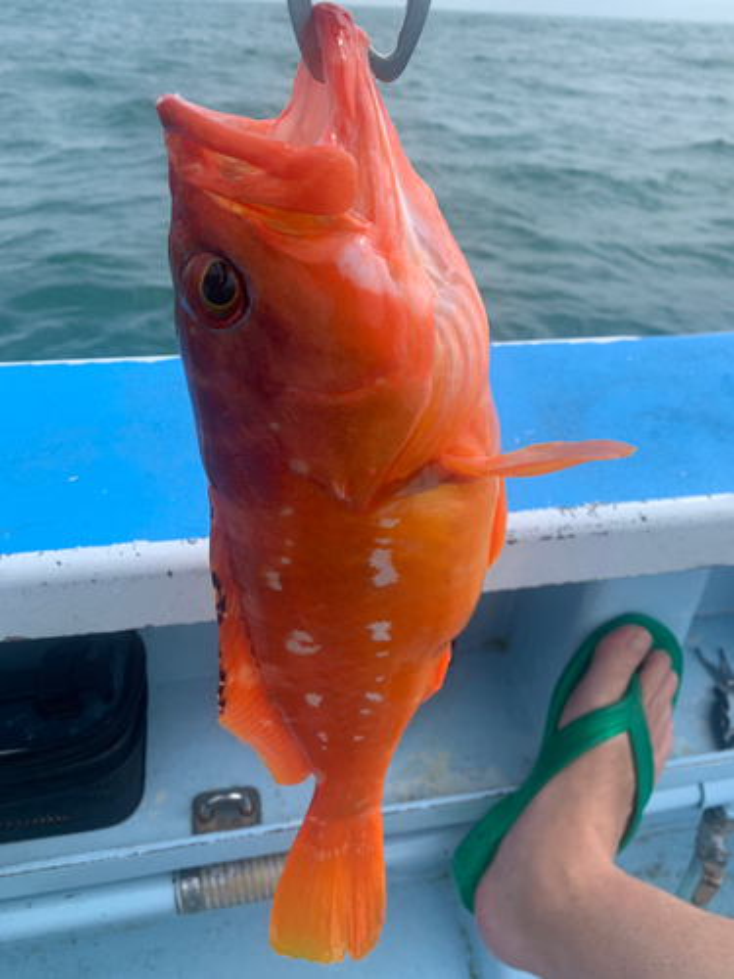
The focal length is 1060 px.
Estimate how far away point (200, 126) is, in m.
0.359
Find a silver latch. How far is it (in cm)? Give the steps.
Position in the image: (226, 809)
Edge pixels: (192, 817), (259, 803)
Span in the image = √((259 - 192)² + (817 - 803)²) = 68 px
Real span ≈ 4.9 cm
Distance = focal length × real span / span in the image = 1060 × 4.9 / 68 = 76.4 cm
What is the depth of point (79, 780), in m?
0.706
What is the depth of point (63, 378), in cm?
75.9
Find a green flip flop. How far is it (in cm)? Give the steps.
Position in the image: (570, 748)
Edge pixels: (460, 893), (672, 635)
Span in the image = √((672 - 460)² + (893 - 635)²) = 334 px
Real span ≈ 24.8 cm
Distance = focal length × real span / span in the image = 1060 × 24.8 / 334 = 78.7 cm
